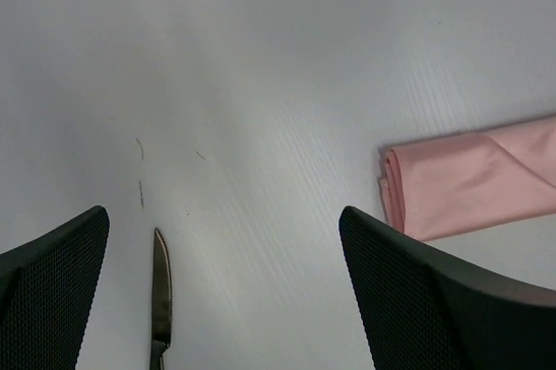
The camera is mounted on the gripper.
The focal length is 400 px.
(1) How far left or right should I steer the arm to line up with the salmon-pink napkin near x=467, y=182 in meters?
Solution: right: 0.212 m
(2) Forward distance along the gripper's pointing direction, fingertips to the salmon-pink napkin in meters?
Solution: approximately 0.129 m
